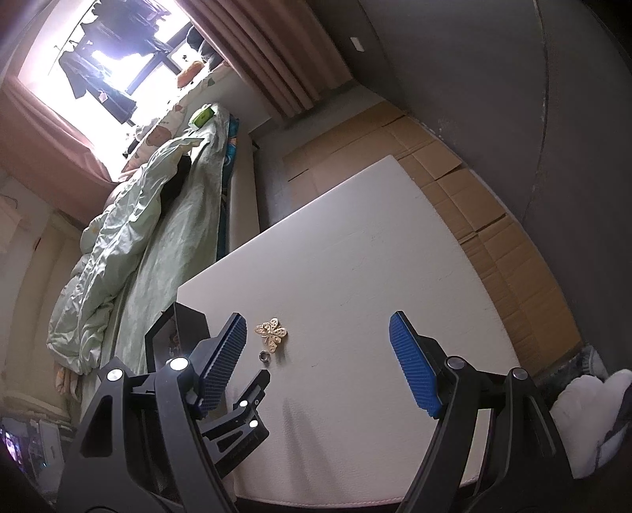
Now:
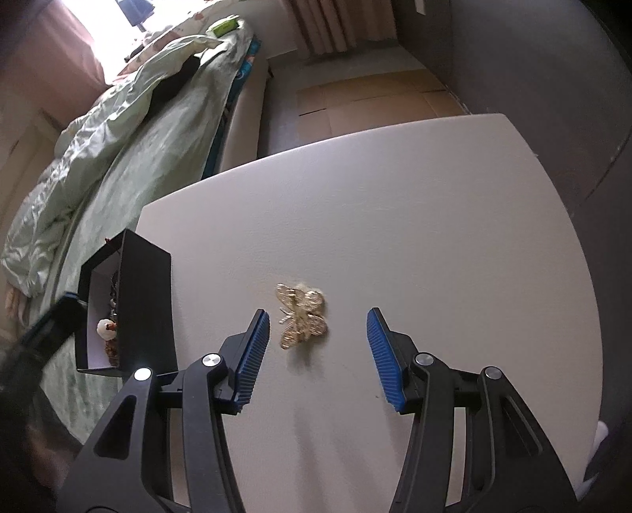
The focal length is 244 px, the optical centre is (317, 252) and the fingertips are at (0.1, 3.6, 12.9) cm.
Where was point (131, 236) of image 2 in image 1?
[179, 306]
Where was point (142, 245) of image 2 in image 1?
[187, 311]
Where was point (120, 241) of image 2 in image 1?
[172, 311]
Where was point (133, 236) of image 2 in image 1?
[180, 306]
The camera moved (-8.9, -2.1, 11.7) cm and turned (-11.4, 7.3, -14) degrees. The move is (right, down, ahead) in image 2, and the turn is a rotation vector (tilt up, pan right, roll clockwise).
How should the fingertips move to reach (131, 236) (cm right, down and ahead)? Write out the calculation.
Match in image 1: (179, 306)
Lens distortion: too large to triangulate
Depth by eye ~ 15.9 cm
Right of the camera ~ -15.5 cm
Down from the camera ~ -1.3 cm
From the fingertips = (right, down, depth) - fingertips = (-15.5, -1.3, 15.9) - (0.1, 3.6, 12.9) = (-15.6, -4.9, 3.0) cm
Between the fingers? no
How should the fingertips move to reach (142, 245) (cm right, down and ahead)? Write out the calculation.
Match in image 1: (187, 311)
Lens distortion: too large to triangulate
Depth by eye ~ 17.0 cm
Right of the camera ~ -15.1 cm
Down from the camera ~ -0.6 cm
From the fingertips = (right, down, depth) - fingertips = (-15.1, -0.6, 17.0) - (0.1, 3.6, 12.9) = (-15.2, -4.2, 4.1) cm
Between the fingers? no
